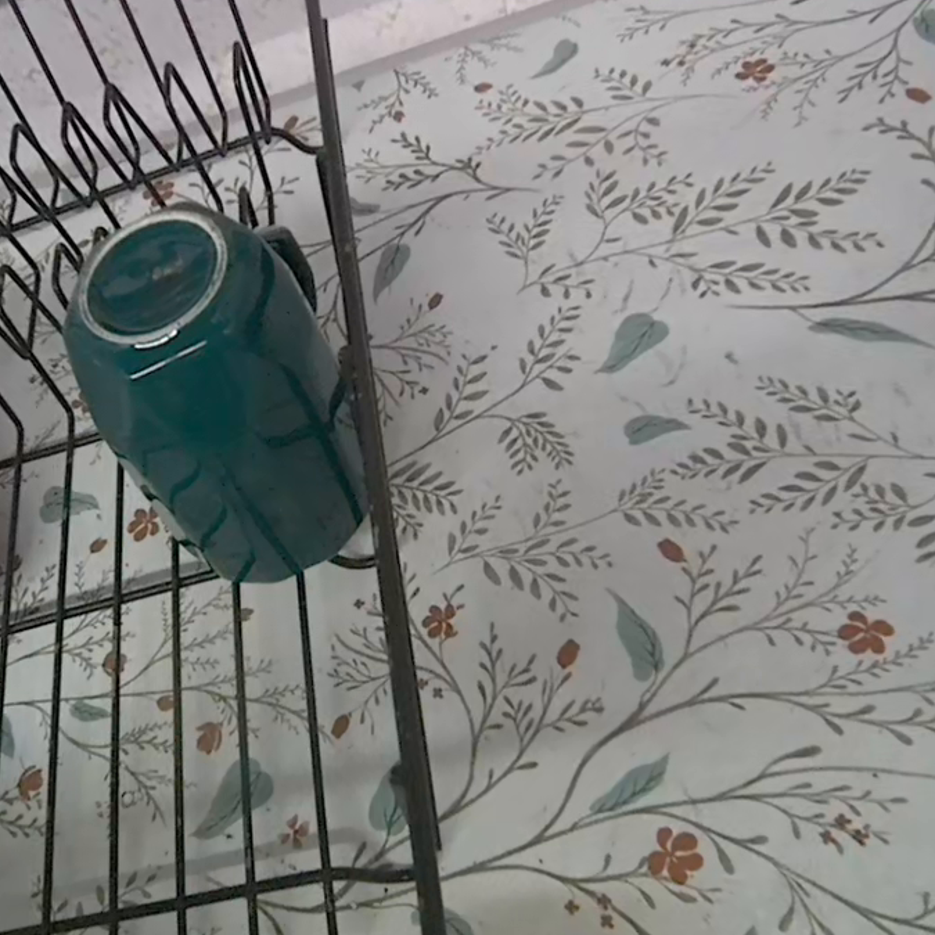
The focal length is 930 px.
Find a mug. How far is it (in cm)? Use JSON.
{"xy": [207, 371], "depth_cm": 26.7}
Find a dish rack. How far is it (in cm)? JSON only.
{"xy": [96, 822], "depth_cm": 35.2}
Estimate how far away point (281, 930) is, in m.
0.31
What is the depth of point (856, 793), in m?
0.28
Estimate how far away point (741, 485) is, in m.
0.33
